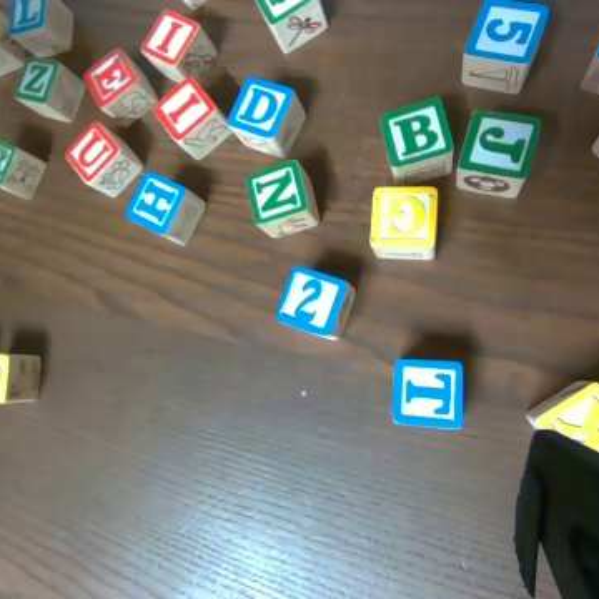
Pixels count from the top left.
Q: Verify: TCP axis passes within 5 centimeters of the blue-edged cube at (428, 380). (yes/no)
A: No
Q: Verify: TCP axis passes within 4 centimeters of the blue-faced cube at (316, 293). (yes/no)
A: No
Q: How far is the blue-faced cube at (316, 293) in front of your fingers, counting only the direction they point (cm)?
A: 17.5 centimeters
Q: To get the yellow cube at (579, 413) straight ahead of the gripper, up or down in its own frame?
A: Down
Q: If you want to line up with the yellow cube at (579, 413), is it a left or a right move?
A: Right
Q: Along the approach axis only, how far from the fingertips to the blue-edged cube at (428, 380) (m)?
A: 0.137 meters
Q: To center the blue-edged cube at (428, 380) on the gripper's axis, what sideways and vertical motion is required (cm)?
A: Right: 8.8 centimeters, then down: 6.6 centimeters
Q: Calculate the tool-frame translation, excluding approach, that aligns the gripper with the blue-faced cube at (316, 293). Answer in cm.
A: Right: 4.1 centimeters, then down: 3.9 centimeters
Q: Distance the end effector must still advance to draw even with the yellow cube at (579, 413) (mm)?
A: 113 millimeters
